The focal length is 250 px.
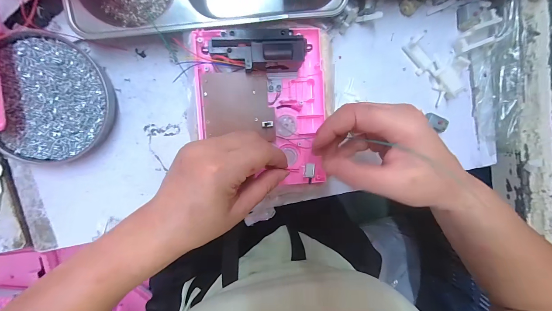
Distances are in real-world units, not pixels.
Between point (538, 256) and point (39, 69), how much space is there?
0.542 m

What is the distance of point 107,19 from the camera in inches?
9.93

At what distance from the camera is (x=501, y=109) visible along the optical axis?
315mm

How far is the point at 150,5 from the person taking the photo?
26.8cm

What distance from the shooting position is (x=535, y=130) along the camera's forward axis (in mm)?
319

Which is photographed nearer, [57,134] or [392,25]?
[57,134]

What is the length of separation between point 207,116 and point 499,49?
36.5 centimetres

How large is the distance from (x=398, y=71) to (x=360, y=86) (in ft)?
0.175

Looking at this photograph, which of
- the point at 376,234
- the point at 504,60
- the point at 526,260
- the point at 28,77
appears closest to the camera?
the point at 526,260

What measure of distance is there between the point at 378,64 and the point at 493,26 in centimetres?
14.9

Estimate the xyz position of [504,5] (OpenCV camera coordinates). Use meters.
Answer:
(0.276, -0.180, 0.301)

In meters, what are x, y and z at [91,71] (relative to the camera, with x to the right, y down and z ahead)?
(-0.200, -0.091, 0.264)

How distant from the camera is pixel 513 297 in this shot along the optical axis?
0.257m

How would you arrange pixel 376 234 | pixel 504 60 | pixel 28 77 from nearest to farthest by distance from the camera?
pixel 28 77, pixel 504 60, pixel 376 234

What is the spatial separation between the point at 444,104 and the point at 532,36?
123 mm

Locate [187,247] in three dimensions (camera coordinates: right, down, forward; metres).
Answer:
(-0.070, 0.073, 0.194)

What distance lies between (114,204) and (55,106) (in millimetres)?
129

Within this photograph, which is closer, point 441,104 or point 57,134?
point 57,134

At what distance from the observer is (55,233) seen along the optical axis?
0.295 meters

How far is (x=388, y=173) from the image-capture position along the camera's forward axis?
0.628ft

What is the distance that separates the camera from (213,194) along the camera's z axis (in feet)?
0.567

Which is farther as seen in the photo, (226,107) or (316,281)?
(226,107)

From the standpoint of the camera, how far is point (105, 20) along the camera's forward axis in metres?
0.251
